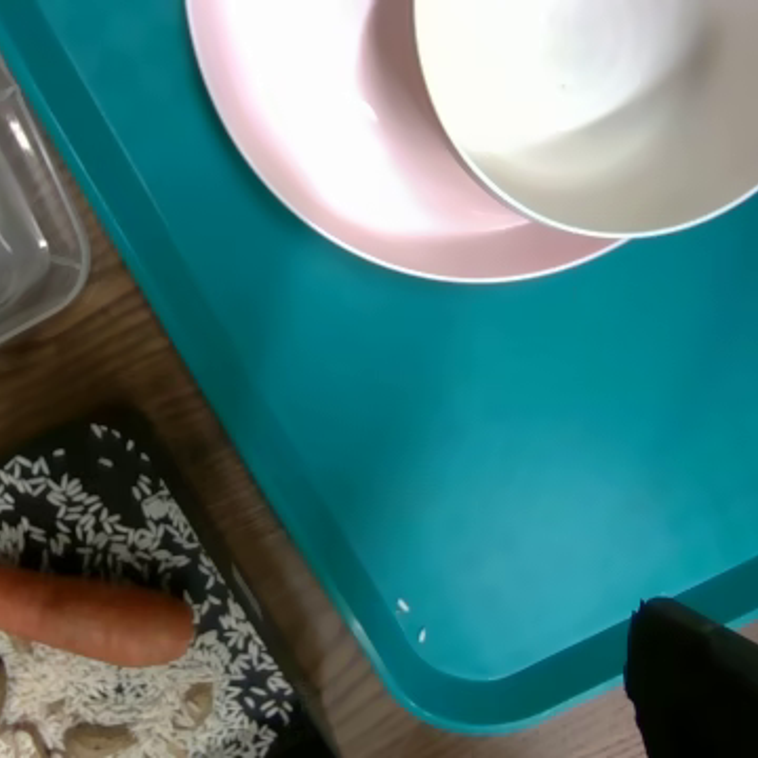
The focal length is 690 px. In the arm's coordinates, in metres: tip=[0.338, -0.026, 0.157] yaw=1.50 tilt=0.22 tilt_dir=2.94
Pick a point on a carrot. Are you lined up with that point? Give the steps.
Carrot: at (123, 624)
Going straight down, the gripper lands at: (291, 369)
Offset right in the image ~ -0.060 m
Offset up in the image ~ -0.088 m
Image right, in the arm's axes = (cos(yaw), sin(yaw)) = (cos(1.50), sin(1.50)) = (0.071, 0.997)
Image up, in the arm's axes = (-sin(yaw), cos(yaw)) = (-0.997, 0.071)
Move = offset right * image right + offset up * image up = -0.060 * (0.071, 0.997) + (-0.088) * (-0.997, 0.071) = (0.083, -0.066) m
New position = tip + move = (0.338, -0.026) + (0.083, -0.066) = (0.421, -0.092) m
Distance to move = sqrt(0.083**2 + (-0.066)**2) = 0.106 m
Lined up (within 0.02 m)? 0.106 >= 0.02, so no
